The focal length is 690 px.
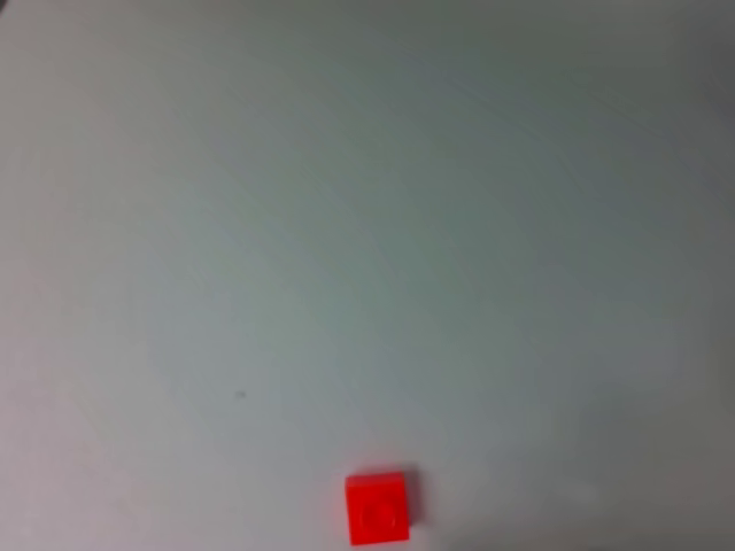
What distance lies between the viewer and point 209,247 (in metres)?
0.191

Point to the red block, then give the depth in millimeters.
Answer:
(378, 505), 185 millimeters

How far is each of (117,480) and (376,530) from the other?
70 mm

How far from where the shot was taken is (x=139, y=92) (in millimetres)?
191

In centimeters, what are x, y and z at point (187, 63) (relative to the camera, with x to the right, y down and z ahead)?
(-5.1, -5.9, 19.2)

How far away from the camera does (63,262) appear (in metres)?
0.190

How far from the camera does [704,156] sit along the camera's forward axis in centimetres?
19.3

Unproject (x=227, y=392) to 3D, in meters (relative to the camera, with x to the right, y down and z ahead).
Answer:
(-0.040, 0.031, 0.190)

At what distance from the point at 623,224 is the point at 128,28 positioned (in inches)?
5.75

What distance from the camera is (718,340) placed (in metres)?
0.192

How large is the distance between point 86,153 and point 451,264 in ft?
0.342

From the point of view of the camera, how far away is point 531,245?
193 mm

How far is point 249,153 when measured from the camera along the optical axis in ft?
0.629

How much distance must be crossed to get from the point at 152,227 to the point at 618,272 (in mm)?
128

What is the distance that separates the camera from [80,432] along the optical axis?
0.188 m
